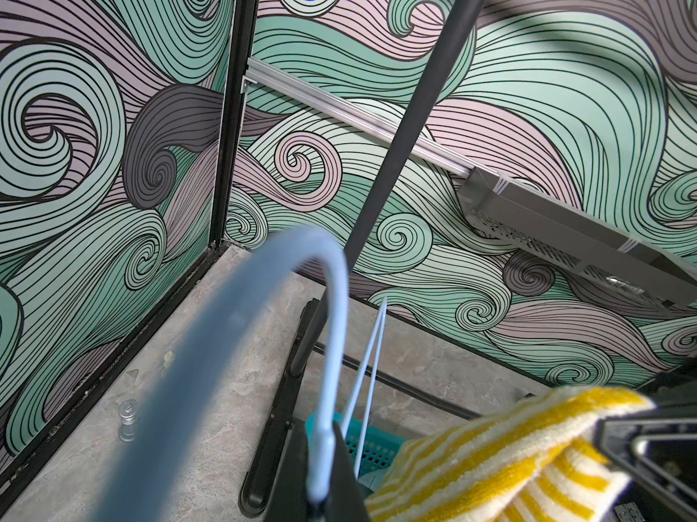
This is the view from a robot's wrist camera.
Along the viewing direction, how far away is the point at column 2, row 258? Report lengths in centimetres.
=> approx. 24.0 centimetres
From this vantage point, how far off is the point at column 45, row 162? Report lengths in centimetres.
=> approx. 25.4 centimetres
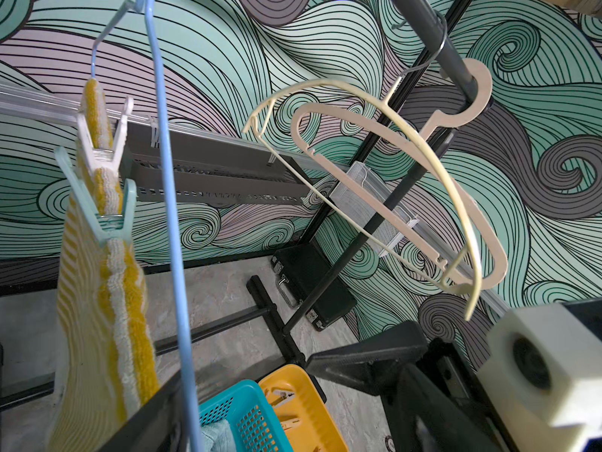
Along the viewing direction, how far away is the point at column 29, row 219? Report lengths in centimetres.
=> approx. 47.5 centimetres
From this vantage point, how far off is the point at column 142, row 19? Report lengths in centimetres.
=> approx. 38.3 centimetres
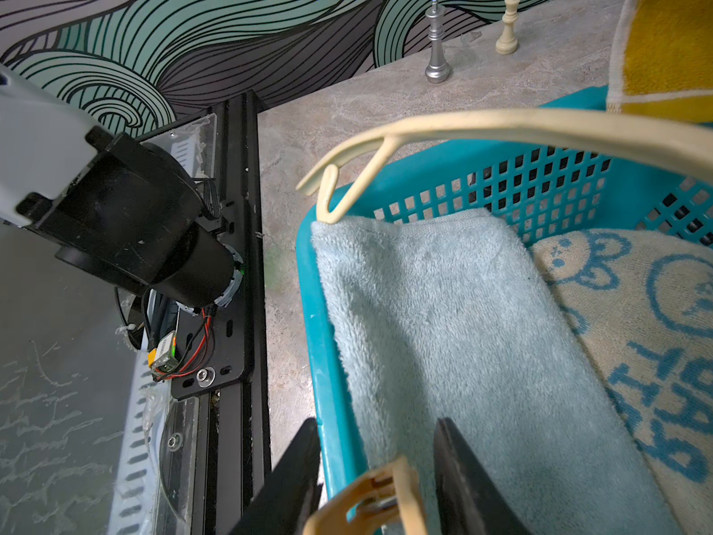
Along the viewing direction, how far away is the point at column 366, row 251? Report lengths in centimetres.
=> approx. 16.3 centimetres
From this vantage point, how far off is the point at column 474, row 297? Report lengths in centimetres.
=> approx. 16.9 centimetres
